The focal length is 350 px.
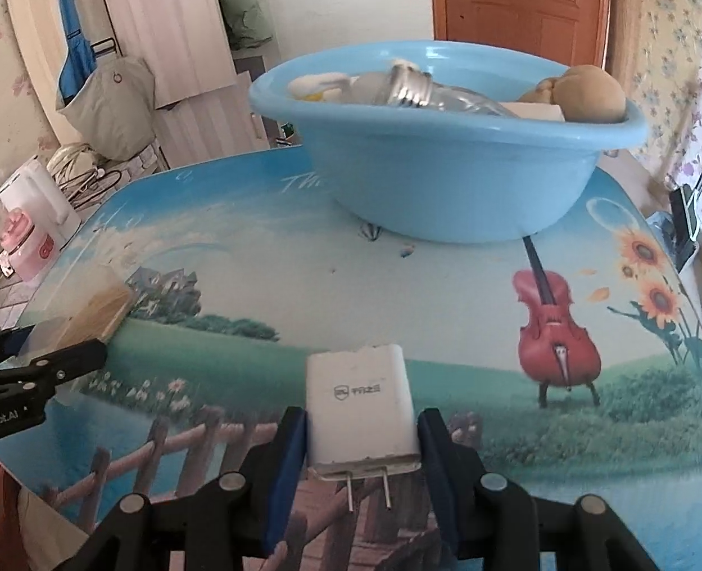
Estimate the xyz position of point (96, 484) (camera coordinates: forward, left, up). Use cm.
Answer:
(11.8, 13.2, -9.5)

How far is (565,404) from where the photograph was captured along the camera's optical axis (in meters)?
0.121

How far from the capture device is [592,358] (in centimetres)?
13.4

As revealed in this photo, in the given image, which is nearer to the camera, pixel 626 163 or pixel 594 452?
pixel 594 452

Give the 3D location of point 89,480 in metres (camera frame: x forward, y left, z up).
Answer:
(0.119, 0.139, -0.094)

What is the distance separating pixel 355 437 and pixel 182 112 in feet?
3.522

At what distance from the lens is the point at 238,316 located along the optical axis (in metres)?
0.178

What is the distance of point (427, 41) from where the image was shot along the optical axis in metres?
0.258

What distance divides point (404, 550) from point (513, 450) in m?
0.057

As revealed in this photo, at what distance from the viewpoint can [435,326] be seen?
0.158 meters

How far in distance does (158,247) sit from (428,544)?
0.861 ft

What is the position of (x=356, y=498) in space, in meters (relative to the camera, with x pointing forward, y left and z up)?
(0.110, -0.001, -0.077)

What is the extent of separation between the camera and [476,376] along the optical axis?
0.137 metres

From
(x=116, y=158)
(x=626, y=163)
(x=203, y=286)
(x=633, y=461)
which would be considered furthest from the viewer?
(x=626, y=163)

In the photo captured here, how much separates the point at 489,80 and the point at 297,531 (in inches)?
13.51

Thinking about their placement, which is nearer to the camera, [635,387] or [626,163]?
[635,387]

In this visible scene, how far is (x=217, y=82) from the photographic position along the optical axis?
76.1 cm

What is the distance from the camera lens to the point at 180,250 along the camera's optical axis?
233mm

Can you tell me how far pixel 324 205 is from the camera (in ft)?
0.783

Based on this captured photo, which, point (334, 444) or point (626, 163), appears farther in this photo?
point (626, 163)

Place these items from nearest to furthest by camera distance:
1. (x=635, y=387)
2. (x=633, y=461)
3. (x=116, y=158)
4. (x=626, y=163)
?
(x=633, y=461), (x=635, y=387), (x=116, y=158), (x=626, y=163)

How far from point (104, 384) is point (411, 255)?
0.644ft

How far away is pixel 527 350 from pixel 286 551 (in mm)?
134
